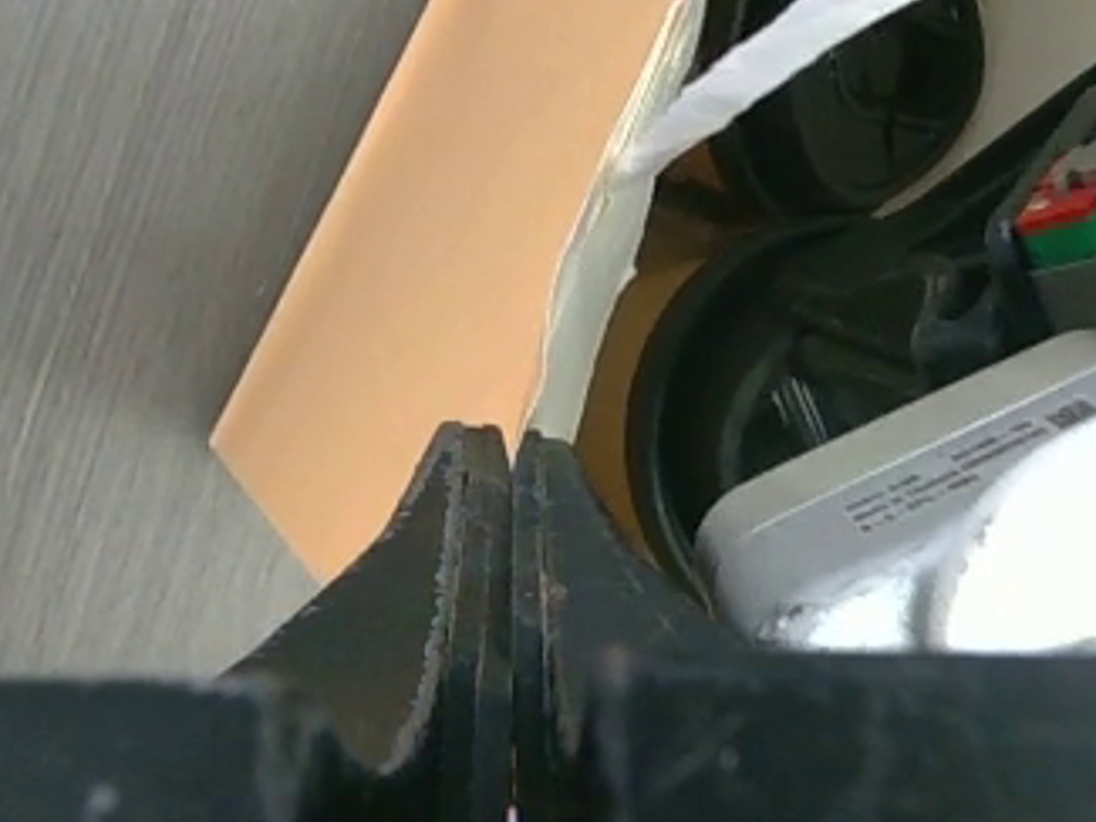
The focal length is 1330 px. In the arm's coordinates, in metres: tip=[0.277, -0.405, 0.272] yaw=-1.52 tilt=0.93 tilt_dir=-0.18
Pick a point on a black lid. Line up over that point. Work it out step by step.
Black lid: pixel (858, 129)
Going straight down, the gripper lands at: (506, 452)
Offset right in the picture ≈ 0.112 m
Offset up in the picture ≈ 0.055 m
Picture right, in the arm's axes = (cos(yaw), sin(yaw)) = (cos(-1.52), sin(-1.52)) = (0.051, -0.999)
Picture up, in the arm's axes = (-sin(yaw), cos(yaw)) = (0.999, 0.051)
Move = offset right × picture right + offset up × picture up = 0.112 × (0.051, -0.999) + 0.055 × (0.999, 0.051) = (0.061, -0.109) m
Target = tip + move = (0.277, -0.405) + (0.061, -0.109) = (0.338, -0.514) m
Distance to move = √(0.061² + (-0.109)²) = 0.125 m
Lined up before moving (within 0.02 m)? 0.125 ≥ 0.02, so no
